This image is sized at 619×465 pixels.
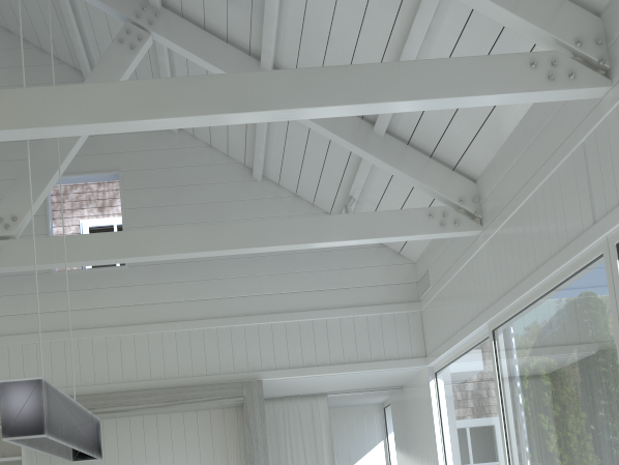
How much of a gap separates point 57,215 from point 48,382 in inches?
346

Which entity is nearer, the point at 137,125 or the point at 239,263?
the point at 137,125

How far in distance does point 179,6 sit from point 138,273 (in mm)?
2811

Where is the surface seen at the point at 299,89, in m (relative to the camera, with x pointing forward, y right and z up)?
(4.66, -0.05, 0.68)

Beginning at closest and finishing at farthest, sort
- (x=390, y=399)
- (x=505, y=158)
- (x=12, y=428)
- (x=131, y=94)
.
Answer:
(x=12, y=428)
(x=131, y=94)
(x=505, y=158)
(x=390, y=399)

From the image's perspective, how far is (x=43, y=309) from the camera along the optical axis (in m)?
8.84

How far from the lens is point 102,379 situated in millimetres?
8685

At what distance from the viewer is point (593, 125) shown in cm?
502

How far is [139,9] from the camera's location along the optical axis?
730 cm

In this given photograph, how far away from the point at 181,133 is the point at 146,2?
7.55 ft

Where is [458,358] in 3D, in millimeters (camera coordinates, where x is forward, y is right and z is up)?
(8138, 1324, -1118)

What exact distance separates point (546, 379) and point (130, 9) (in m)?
4.14

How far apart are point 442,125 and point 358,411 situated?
237 inches

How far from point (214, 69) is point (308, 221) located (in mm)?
1395

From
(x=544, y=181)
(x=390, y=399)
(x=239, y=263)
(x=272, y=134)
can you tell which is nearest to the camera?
(x=544, y=181)

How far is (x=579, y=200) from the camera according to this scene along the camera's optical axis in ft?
17.2

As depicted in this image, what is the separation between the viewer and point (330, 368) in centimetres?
889

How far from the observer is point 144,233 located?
678 centimetres

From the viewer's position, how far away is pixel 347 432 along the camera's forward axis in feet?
38.7

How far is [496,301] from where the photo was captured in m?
6.74

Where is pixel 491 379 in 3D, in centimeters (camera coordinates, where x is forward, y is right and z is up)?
(719, 144, -115)

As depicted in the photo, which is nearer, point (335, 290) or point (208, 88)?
point (208, 88)
